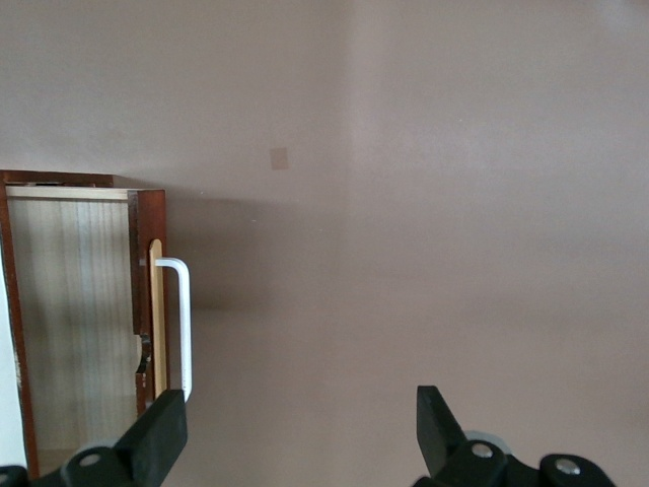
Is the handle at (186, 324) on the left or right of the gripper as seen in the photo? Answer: left
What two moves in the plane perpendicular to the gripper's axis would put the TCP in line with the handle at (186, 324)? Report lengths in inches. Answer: 5.5 to the left; 2.8 down
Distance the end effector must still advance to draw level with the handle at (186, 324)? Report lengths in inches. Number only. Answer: 10.1
